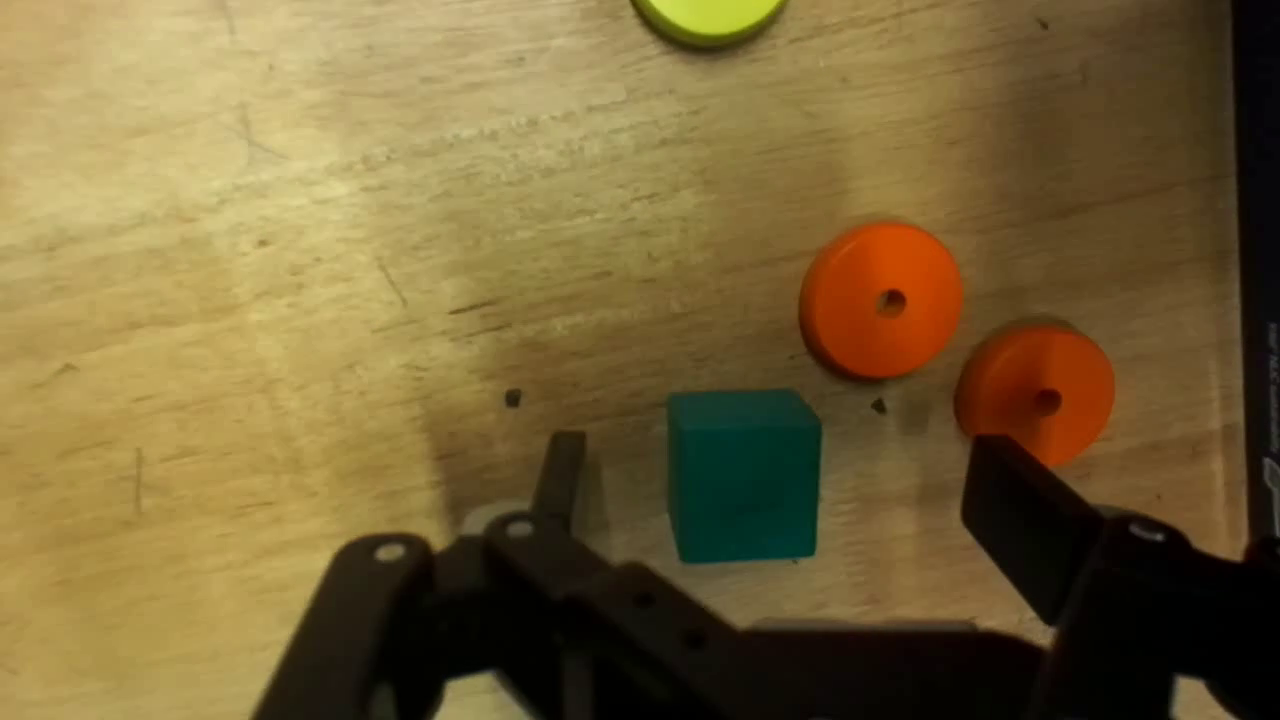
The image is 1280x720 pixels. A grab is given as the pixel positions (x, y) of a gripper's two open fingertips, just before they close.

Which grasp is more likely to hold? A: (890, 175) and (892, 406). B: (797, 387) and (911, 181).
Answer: A

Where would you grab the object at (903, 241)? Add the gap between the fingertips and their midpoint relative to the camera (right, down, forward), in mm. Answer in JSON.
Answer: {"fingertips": [[875, 394], [894, 193]], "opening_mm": 49, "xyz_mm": [58, -16, 176]}

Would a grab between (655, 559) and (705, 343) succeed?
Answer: Yes

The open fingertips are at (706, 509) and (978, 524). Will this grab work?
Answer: No

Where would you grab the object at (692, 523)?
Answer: [[622, 461], [834, 454]]

